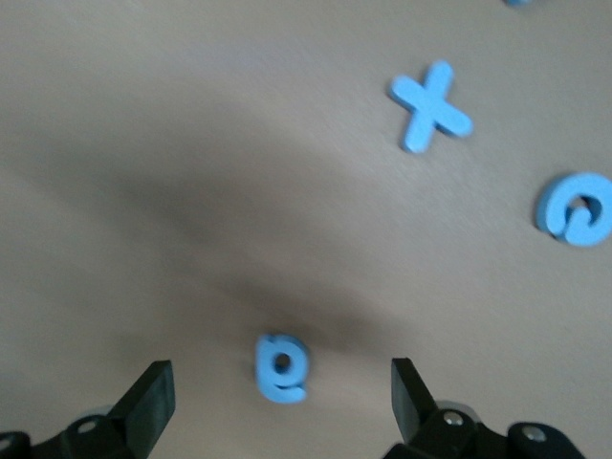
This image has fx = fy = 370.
Checking the point at [548, 441] against the point at [247, 351], the farther from the camera turns out to be the point at [247, 351].
In this image, the depth of the point at [483, 140] is roughly 0.16 meters.
The point at [553, 183] is at a depth of 0.16 meters.
In this image, the depth of the point at [242, 294] is roughly 0.18 meters.
The camera depth at the point at [295, 311] is 0.18 meters.
